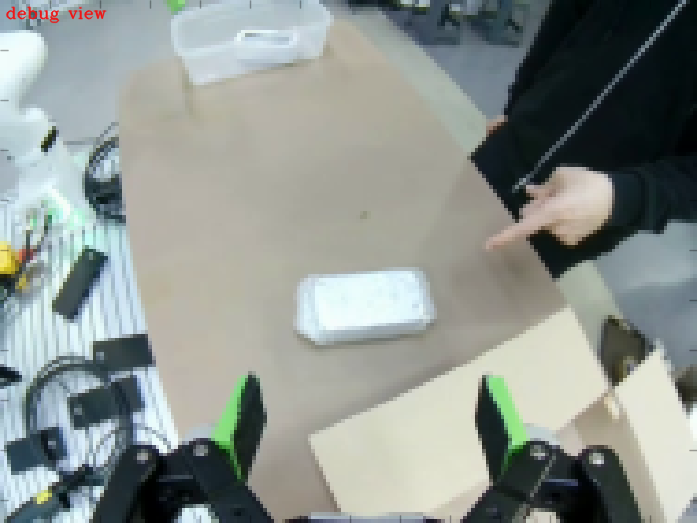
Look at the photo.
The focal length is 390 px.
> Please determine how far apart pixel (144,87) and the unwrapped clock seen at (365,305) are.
68.5 centimetres
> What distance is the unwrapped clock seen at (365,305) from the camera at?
48.3 centimetres from the camera.
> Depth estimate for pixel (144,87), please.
Roughly 71.9 centimetres.
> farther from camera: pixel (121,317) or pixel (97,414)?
Pixel (121,317) is more distant.
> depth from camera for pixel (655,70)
Close to 40.0 centimetres.
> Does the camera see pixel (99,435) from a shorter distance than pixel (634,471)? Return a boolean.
false
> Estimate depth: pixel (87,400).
Roughly 55.7 centimetres from the viewpoint.
